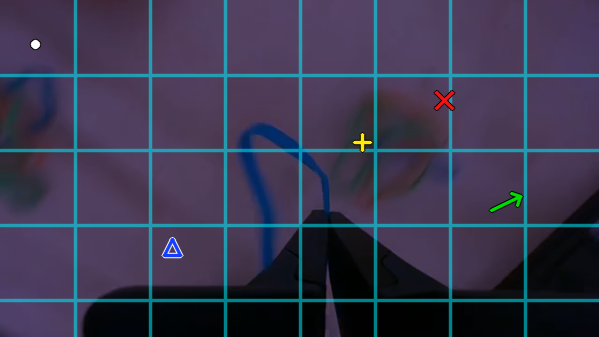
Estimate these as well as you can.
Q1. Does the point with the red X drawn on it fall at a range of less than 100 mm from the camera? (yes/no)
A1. No.

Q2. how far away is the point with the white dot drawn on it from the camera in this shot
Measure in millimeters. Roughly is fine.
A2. 204 mm.

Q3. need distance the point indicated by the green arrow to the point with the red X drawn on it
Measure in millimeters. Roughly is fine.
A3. 113 mm.

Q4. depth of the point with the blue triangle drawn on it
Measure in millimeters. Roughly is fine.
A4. 247 mm.

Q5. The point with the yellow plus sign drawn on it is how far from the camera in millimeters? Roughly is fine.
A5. 240 mm.

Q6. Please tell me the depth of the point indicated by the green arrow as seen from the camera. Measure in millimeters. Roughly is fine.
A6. 264 mm.

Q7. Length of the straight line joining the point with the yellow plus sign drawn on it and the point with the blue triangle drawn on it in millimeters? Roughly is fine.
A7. 176 mm.

